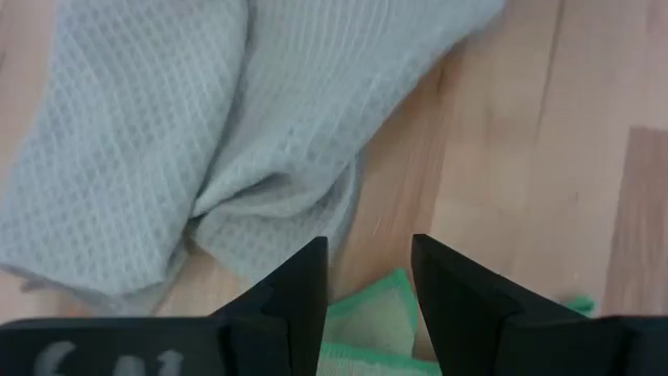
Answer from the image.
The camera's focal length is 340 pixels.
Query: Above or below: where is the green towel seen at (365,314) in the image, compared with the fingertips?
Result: Below.
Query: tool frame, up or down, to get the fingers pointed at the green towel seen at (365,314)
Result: down
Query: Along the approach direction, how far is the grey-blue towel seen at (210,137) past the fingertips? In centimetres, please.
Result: 9.1
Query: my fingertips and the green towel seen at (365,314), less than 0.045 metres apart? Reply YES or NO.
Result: NO.
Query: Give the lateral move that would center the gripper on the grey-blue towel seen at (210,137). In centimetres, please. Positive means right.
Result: -8.2
